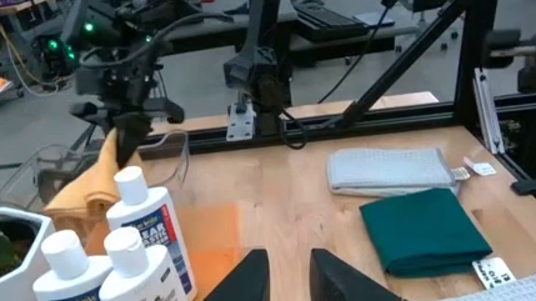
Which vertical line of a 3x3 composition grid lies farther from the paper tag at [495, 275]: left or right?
Left.
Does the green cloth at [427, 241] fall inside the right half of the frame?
Yes.
